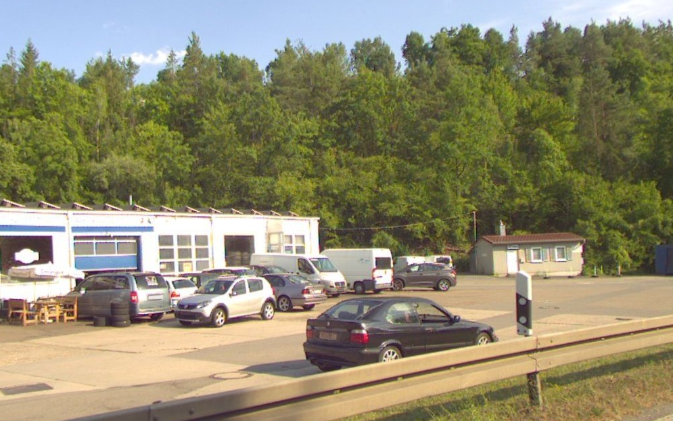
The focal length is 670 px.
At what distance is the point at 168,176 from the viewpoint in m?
65.2

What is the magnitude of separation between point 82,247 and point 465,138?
4931cm

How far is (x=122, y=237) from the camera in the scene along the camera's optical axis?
32.8 m

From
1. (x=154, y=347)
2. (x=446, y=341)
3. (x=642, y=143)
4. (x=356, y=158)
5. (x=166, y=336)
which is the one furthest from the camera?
(x=642, y=143)

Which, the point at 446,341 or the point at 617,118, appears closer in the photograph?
the point at 446,341

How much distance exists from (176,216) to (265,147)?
41.8 meters

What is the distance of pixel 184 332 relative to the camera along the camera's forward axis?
772 inches

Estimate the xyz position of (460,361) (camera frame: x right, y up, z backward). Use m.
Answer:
(2.39, -2.86, -13.63)

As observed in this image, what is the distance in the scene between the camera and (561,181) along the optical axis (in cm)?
7307

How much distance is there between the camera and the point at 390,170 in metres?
73.8

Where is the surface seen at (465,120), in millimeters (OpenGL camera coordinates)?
(12871, 8788, -72001)

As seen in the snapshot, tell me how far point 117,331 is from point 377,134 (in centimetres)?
6029

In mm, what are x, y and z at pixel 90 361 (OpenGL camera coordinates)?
(-5270, -3120, -13725)

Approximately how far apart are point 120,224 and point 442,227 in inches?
1793

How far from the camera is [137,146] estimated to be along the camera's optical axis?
7443 cm

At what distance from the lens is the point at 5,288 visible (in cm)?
2518

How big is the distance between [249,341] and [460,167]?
6029cm

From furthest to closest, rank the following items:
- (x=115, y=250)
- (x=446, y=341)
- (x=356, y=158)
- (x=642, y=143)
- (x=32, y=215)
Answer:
(x=642, y=143) → (x=356, y=158) → (x=115, y=250) → (x=32, y=215) → (x=446, y=341)

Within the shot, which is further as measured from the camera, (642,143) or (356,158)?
(642,143)

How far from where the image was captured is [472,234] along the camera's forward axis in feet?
247

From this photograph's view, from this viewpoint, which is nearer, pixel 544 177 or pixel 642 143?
pixel 544 177

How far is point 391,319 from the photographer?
11789mm

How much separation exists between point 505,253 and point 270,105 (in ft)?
94.9
